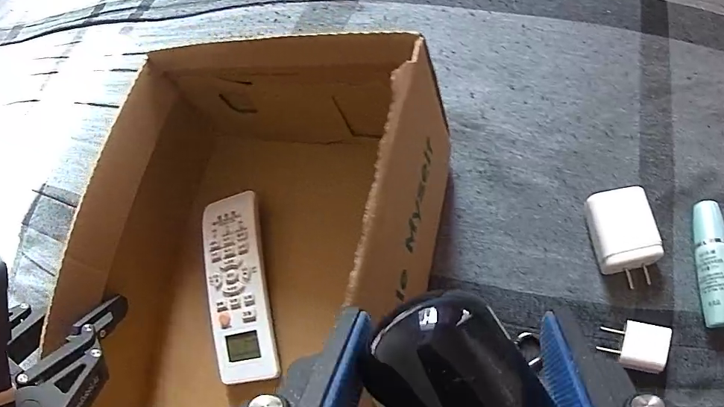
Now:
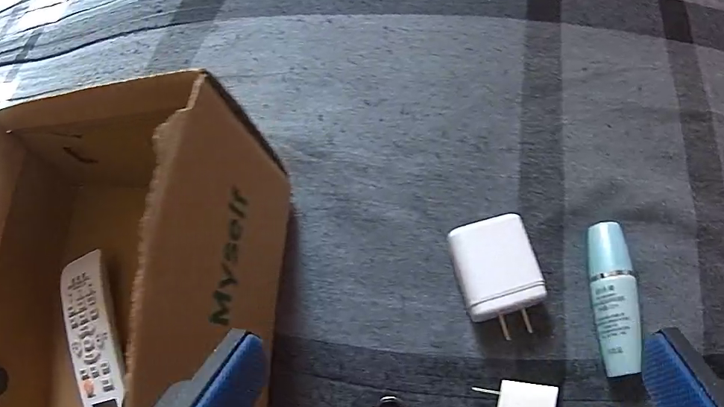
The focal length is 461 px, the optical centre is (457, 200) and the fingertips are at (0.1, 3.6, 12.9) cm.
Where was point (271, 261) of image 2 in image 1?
[436, 210]
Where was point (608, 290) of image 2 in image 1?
[710, 253]
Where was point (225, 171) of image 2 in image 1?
[425, 123]
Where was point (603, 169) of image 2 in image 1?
[704, 160]
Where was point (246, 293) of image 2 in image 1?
[423, 231]
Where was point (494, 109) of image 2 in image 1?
[618, 103]
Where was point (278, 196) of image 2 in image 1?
[444, 156]
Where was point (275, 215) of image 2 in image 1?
[441, 172]
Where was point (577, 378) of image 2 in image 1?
[682, 326]
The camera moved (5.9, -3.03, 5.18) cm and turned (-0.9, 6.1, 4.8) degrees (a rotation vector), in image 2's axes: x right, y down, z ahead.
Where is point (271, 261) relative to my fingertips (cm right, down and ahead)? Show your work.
In image 1: (436, 210)
Lens distortion: too large to triangulate
Depth by eye ≈ 23.7 cm
Right of the camera ≈ -10.2 cm
Down from the camera ≈ 3.4 cm
From the fingertips = (right, down, depth) - fingertips = (-10.2, 3.4, 23.7) - (0.1, 3.6, 12.9) = (-10.3, -0.2, 10.8) cm
If I closed now, would that point be between the fingertips? no
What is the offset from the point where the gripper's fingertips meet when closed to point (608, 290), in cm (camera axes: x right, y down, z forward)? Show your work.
In image 1: (710, 253)
Lens distortion: large, but it mostly cancels out here
Without the rotation = (710, 253) rotated by (0.9, -6.1, -4.8) degrees = (652, 225)
Parallax in y = 225 - 290 = -65 px
Pixels from centre = 225 - 200 = 25 px
Depth = (focal length × move down - pixels from centre × move ahead) / parallax = (461 × (-3.03) - 25 × 5.18) / (-65) = (-1396.83 - 129.5) / (-65) = -1526.33 / (-65) = 23.5 cm
Right of the camera ≈ 8.1 cm
Down from the camera ≈ 4.9 cm
From the fingertips = (right, down, depth) - fingertips = (8.1, 4.9, 23.5) - (0.1, 3.6, 12.9) = (8.0, 1.3, 10.6) cm
If I closed now, would that point be between the fingertips? no
